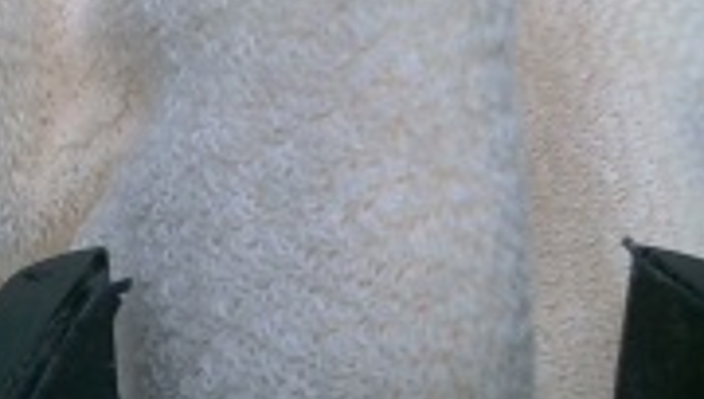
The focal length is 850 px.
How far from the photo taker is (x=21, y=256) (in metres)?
0.131

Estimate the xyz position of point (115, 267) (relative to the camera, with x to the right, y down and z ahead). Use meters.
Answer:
(-0.026, 0.007, 0.089)

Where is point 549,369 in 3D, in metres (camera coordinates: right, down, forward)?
(0.027, 0.024, 0.119)

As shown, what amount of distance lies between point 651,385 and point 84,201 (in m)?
0.085

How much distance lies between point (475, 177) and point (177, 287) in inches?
1.39

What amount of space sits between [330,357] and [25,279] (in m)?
0.032

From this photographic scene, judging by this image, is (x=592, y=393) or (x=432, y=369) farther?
(x=592, y=393)

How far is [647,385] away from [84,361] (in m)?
0.059

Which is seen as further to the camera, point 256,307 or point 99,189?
point 99,189

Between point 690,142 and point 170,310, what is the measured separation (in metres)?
0.083

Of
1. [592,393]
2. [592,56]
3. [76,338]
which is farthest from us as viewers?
[592,56]

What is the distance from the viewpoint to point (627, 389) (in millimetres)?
98

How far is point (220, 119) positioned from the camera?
0.319 feet

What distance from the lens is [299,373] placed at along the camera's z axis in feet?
0.273

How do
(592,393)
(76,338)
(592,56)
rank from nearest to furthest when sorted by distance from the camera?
(76,338) < (592,393) < (592,56)

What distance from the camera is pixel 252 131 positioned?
0.094 m

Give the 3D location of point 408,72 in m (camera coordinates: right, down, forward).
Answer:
(0.006, -0.013, 0.091)

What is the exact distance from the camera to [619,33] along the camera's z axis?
141 mm

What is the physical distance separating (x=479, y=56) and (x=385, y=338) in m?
0.033

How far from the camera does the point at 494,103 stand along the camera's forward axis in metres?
0.093

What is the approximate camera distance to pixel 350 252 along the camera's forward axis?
8.5 cm

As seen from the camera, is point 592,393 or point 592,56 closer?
point 592,393

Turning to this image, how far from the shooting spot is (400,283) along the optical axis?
8.3 cm
